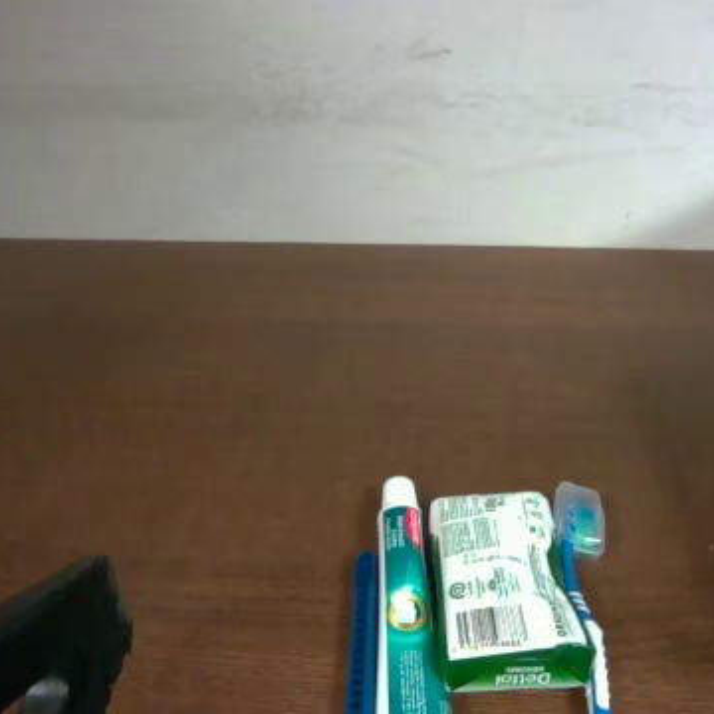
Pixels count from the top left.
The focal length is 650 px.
> teleop check: sideways distance from claw to the toothbrush @ (578, 502) in m?
Best guess: 0.069 metres right.
> lateral offset of the green packet @ (514, 645) from the gripper fingers in m?
Estimate: 0.028 metres right.
> How much should the hand move up or down, in its own frame, to line up with the green packet @ (514, 645) in m?
Offset is 0.125 metres down.
